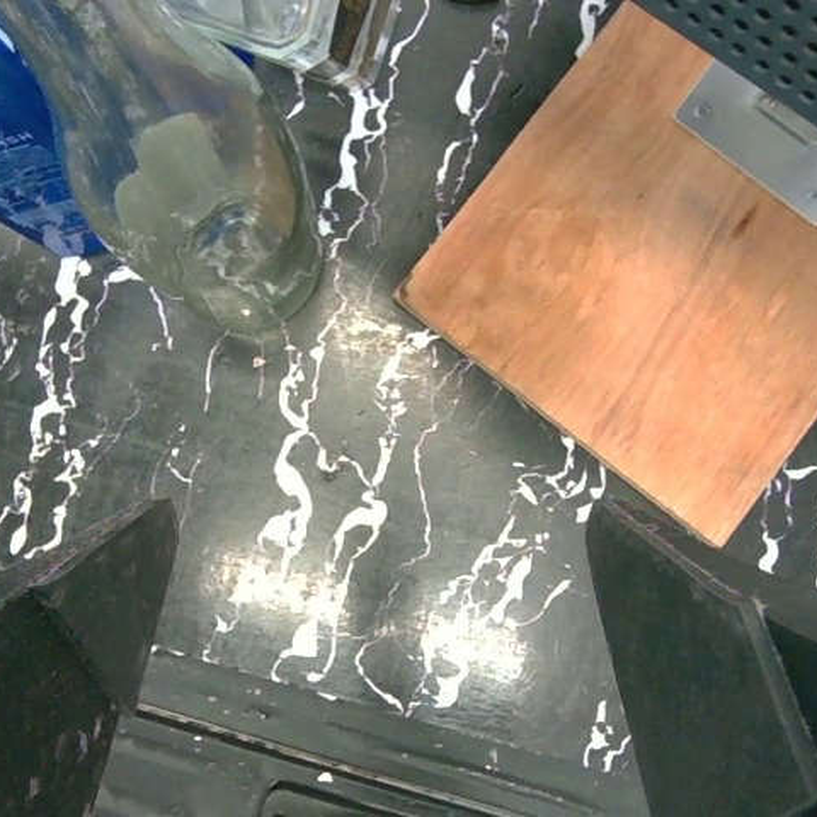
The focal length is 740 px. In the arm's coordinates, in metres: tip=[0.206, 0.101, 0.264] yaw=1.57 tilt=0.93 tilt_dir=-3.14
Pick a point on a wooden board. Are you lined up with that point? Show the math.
Wooden board: pixel (671, 307)
Spot straight below the gripper: (380, 476)
Gap right in the image ≈ 0.156 m
Gap up in the image ≈ 0.090 m
Image right, in the arm's axes = (cos(yaw), sin(yaw)) = (cos(1.57), sin(1.57)) = (0.001, 1.000)
Image up, in the arm's axes = (-sin(yaw), cos(yaw)) = (-1.000, 0.001)
Move = gap right × image right + gap up × image up = 0.156 × (0.001, 1.000) + 0.090 × (-1.000, 0.001) = (-0.090, 0.156) m
Target = tip + move = (0.206, 0.101) + (-0.090, 0.156) = (0.116, 0.257) m
Distance to move = √((-0.090)² + 0.156²) = 0.180 m
Lined up (within 0.02 m)? 0.180 ≥ 0.02, so no
